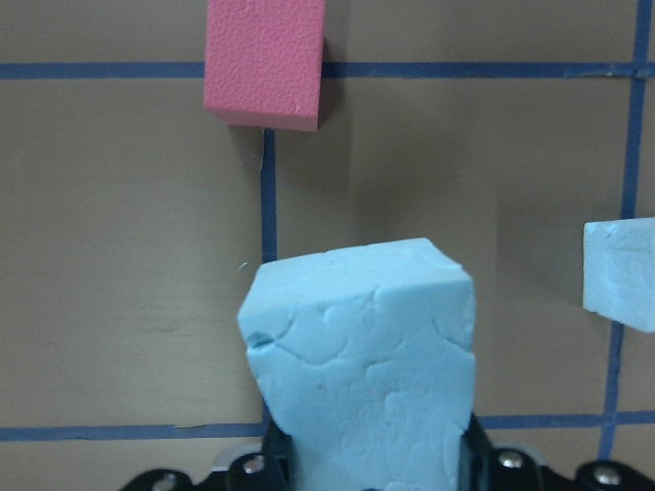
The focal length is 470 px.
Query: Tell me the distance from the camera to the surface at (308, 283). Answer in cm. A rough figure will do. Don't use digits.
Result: Thirteen centimetres
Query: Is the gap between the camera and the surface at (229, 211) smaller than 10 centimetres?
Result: Nope
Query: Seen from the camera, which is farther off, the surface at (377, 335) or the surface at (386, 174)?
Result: The surface at (386, 174)
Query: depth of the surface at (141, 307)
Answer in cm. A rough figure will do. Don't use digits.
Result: Thirty-one centimetres
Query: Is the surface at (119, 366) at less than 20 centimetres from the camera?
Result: Nope
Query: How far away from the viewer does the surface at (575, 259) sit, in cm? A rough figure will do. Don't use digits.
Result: Thirty-two centimetres
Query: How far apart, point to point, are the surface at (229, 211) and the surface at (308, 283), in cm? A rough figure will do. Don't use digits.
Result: Nineteen centimetres
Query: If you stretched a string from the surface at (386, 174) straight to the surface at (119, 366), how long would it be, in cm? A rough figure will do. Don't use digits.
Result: Twenty-two centimetres
